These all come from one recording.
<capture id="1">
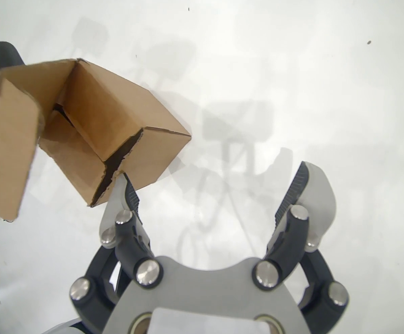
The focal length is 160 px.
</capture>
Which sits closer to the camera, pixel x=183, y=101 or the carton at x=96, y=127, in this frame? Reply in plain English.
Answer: I'd say the carton at x=96, y=127.
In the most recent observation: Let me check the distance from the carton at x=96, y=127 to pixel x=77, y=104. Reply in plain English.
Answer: My estimate is 1.0in.
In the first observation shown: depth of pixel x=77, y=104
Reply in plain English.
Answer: I'd estimate 4.5in.
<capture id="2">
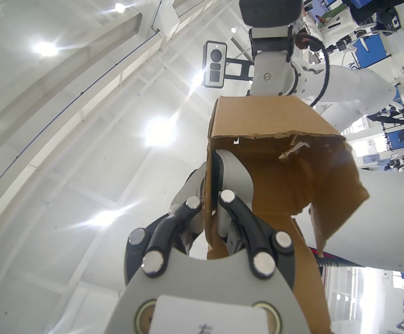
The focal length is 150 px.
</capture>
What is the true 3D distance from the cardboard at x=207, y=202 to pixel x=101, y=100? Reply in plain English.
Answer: I get 174.3in.
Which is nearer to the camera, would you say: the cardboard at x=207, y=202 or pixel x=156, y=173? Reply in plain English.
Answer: The cardboard at x=207, y=202.
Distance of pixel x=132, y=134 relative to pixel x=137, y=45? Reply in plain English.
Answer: Close to 97.9in.
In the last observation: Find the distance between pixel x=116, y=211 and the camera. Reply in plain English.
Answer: That's 128.4in.
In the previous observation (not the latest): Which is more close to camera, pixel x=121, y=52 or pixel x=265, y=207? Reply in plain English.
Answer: Pixel x=265, y=207, I think.
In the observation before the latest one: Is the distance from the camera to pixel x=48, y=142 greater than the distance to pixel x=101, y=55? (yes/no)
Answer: No
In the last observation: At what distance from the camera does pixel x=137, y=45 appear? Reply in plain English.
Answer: I'd estimate 154.7in.
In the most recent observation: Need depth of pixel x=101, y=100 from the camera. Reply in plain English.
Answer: Around 135.5in.
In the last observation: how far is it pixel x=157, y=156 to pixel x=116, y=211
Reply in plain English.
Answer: It comes to 61.4in.
